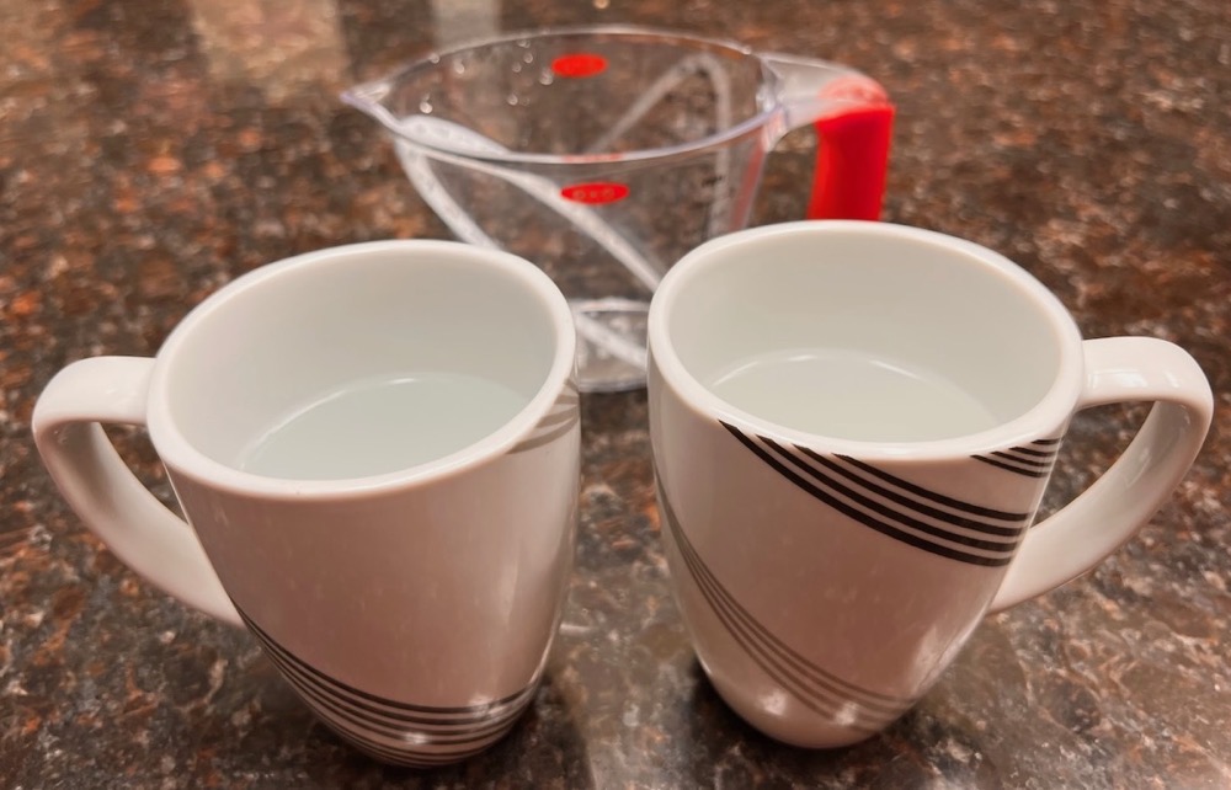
depth reading for the mug rim near x=898, y=448: 278 millimetres
farther one between point x=845, y=127 and point x=971, y=270: point x=845, y=127
point x=400, y=272 depth (from camera): 342 millimetres
distance from camera to point x=79, y=485: 316 millimetres
est. distance the mug rim near x=898, y=448 to point x=400, y=272: 126 millimetres
